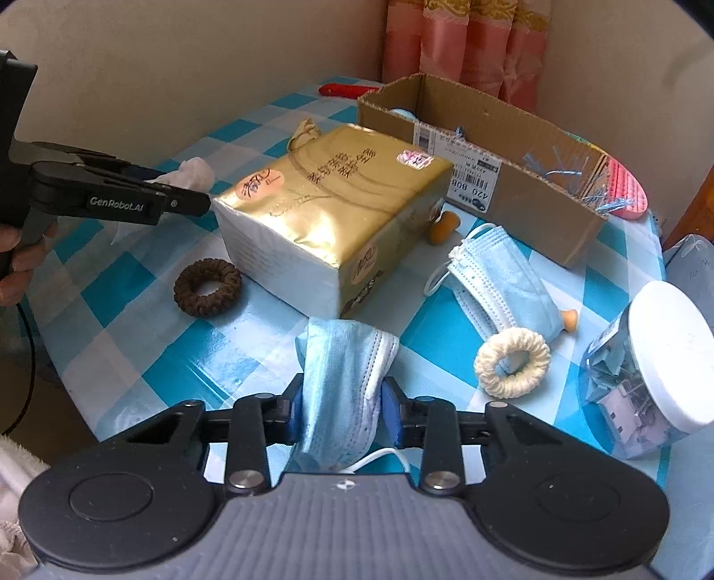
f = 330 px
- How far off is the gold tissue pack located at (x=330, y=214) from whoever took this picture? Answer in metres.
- 0.168 m
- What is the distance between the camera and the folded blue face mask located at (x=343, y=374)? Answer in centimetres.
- 12.8 cm
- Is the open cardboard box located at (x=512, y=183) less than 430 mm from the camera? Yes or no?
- yes
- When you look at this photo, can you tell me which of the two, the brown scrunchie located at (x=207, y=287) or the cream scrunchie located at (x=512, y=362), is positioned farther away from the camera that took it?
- the brown scrunchie
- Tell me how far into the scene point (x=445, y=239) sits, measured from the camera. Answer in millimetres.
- 243 mm
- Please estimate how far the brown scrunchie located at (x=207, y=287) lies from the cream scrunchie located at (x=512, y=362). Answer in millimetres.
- 200 mm
